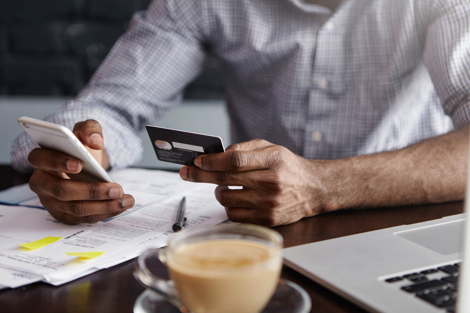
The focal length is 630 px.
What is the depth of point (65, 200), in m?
0.718
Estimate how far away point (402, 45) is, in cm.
101.9
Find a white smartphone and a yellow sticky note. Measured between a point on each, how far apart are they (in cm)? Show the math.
White smartphone: pixel (65, 147), depth ≈ 70.5 cm
Yellow sticky note: pixel (40, 242), depth ≈ 66.2 cm
Offset in the image plane ≈ 10.2 cm
Depth offset = 70.5 − 66.2 = 4.3 cm
Total distance = √(offset in the image plane² + depth offset²) = √(10.2² + 4.3²) = 11.1 cm
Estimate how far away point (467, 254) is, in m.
0.427
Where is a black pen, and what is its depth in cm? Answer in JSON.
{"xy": [180, 216], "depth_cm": 71.9}
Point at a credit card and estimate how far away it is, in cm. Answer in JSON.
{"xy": [182, 144], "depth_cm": 68.8}
